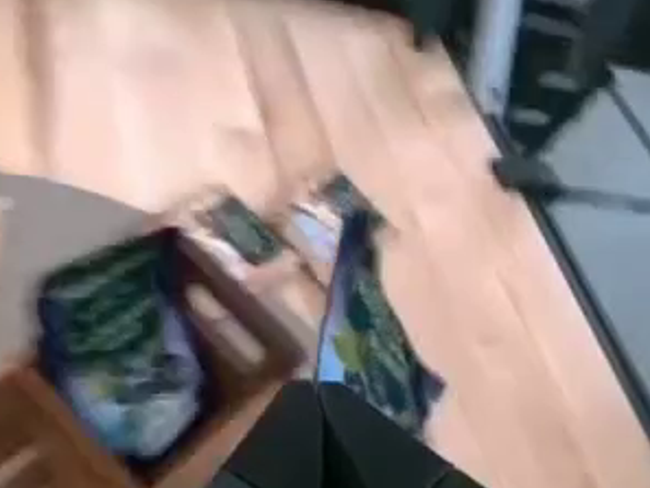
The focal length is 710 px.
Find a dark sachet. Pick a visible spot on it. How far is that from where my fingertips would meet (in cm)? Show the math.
Where the fingertips would meet: at (318, 419), depth ≈ 11.0 cm
Dark sachet: at (119, 344), depth ≈ 26.6 cm
Forward = object depth - fingertip depth = 26.6 - 11.0 = 15.6 cm
Right of the fingertips ≈ -6.0 cm
Down from the fingertips ≈ -0.1 cm
Distance = sqrt(forward^2 + right^2 + down^2) = sqrt(15.6^2 + (-6.0)^2 + (-0.1)^2) = 16.7 cm
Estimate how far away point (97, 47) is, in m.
0.435
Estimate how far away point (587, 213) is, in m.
2.057
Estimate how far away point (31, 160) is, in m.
0.364
